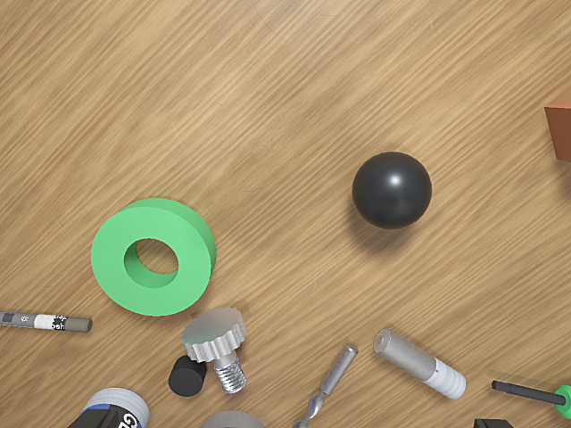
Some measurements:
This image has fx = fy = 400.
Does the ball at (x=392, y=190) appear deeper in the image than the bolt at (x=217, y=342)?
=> Nope.
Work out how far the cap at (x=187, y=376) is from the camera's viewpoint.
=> 263 millimetres.
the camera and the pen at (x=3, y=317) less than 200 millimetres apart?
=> Nope.
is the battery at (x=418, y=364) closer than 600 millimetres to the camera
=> Yep.
